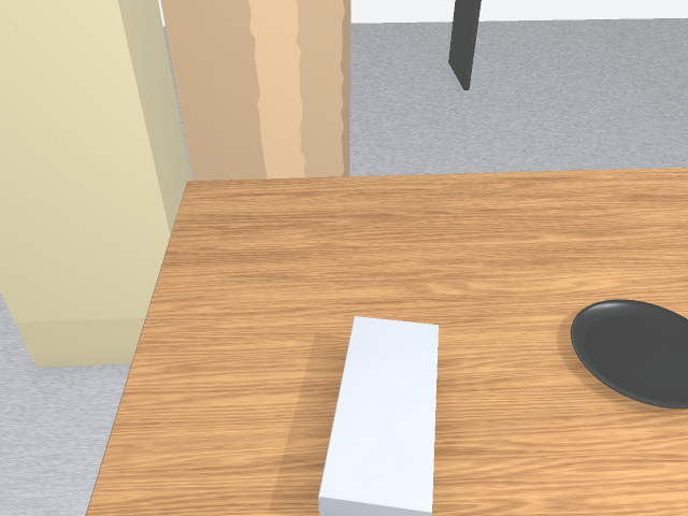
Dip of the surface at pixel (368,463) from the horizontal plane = 0°
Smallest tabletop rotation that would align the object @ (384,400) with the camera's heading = 9°
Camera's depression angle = 38°
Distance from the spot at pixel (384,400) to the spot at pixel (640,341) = 313 mm
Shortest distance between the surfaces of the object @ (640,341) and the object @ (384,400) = 146 mm
